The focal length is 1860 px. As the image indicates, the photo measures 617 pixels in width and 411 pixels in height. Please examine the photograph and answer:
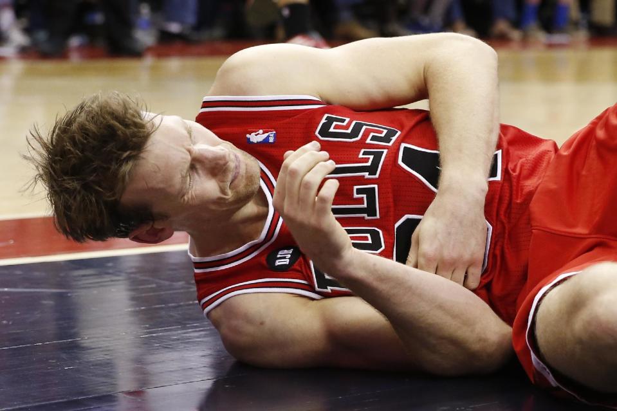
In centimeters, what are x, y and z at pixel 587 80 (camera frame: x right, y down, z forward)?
(179, -81, 1194)

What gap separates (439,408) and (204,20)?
1512cm

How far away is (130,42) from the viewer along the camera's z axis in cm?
1466

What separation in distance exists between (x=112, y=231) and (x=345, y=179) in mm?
393

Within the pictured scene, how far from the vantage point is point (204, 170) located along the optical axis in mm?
2922

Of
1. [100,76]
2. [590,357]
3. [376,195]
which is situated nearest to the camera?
[590,357]

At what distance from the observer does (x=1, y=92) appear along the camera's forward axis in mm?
10531

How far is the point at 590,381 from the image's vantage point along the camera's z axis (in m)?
2.53

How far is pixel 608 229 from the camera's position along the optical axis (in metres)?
2.77

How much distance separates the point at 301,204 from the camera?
238cm

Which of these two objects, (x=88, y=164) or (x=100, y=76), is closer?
(x=88, y=164)

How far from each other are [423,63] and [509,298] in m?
0.56

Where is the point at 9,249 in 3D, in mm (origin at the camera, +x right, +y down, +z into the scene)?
(-752, 112, 4672)

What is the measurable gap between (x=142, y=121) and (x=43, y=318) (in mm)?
919

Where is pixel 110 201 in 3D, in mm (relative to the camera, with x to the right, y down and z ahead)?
(-306, -6, 2871)

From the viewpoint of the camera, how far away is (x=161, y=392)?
2.90 metres

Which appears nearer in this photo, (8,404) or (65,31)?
(8,404)

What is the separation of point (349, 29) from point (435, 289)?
14453mm

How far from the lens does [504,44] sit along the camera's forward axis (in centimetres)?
1853

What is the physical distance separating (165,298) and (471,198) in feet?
3.85

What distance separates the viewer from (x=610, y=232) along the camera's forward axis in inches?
109

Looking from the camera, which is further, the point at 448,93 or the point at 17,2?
the point at 17,2

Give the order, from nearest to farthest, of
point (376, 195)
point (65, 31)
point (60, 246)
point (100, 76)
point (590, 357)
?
point (590, 357), point (376, 195), point (60, 246), point (100, 76), point (65, 31)
